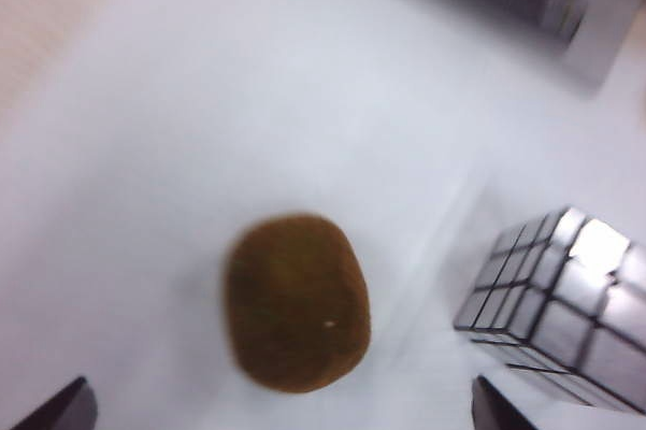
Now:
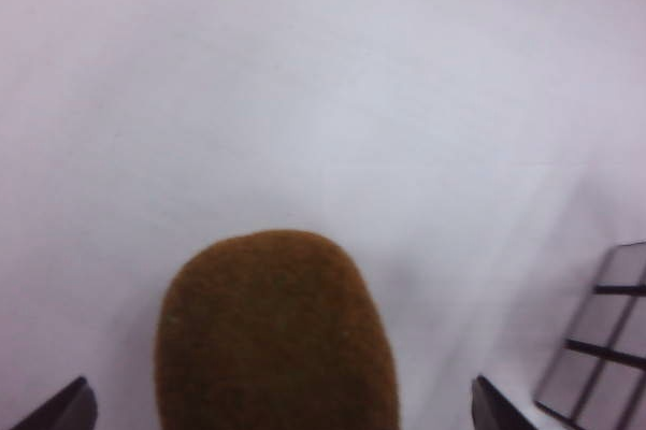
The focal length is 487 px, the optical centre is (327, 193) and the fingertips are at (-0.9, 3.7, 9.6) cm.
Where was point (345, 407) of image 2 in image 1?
[343, 304]
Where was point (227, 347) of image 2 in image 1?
[275, 273]
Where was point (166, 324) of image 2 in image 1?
[233, 265]
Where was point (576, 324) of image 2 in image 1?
[480, 277]
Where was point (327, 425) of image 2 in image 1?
[333, 312]
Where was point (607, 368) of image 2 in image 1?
[492, 294]
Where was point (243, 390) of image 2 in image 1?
[285, 296]
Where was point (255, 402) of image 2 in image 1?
[292, 301]
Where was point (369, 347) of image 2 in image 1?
[355, 276]
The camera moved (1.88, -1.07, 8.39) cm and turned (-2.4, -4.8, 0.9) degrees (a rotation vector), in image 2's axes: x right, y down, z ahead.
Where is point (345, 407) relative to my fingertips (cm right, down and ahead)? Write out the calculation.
Same point in image 1: (343, 304)
Lens distortion: small
Without the rotation = (343, 304) rotated by (2.4, 4.8, -0.9) degrees = (385, 283)
Shift in y = 283 - 407 = -124 px
Pixels from centre = 283 - 193 = 90 px
Depth = (focal length · move down - pixels from centre · move ahead) / shift = (487 · (-1.07) - 90 · 8.39) / (-124) = (-521.09 - 755.1) / (-124) = -1276.19 / (-124) = 10.3 cm
Right of the camera = (x - centre x) · depth / focal length = (345 - 327) · 10.3 / 487 = 0.4 cm
Down from the camera = (y - centre y) · depth / focal length = (407 - 193) · 10.3 / 487 = 4.5 cm
Offset = (right, down, depth) - fingertips = (0.4, 4.5, 10.3) - (-0.9, 3.7, 9.6) = (1.3, 0.8, 0.7) cm
Between the fingers? maybe
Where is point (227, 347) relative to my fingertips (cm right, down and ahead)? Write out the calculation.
Same point in image 1: (275, 273)
Lens distortion: small
Without the rotation = (275, 273) rotated by (2.4, 4.8, -0.9) degrees = (317, 252)
Shift in y = 252 - 347 = -95 px
Pixels from centre = 252 - 193 = 59 px
Depth = (focal length · move down - pixels from centre · move ahead) / shift = (487 · (-1.07) - 59 · 8.39) / (-95) = (-521.09 - 495.01) / (-95) = -1016.1 / (-95) = 10.7 cm
Right of the camera = (x - centre x) · depth / focal length = (227 - 327) · 10.7 / 487 = -2.2 cm
Down from the camera = (y - centre y) · depth / focal length = (347 - 193) · 10.7 / 487 = 3.4 cm
Offset = (right, down, depth) - fingertips = (-2.2, 3.4, 10.7) - (-0.9, 3.7, 9.6) = (-1.3, -0.3, 1.1) cm
Between the fingers? maybe
